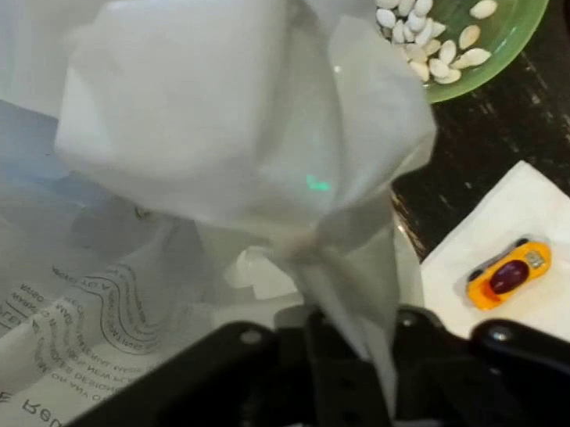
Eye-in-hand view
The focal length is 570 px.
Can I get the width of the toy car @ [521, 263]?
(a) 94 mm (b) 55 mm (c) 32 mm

c

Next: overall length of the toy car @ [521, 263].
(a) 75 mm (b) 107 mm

a

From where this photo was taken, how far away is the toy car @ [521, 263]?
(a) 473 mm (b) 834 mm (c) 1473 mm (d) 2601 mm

a

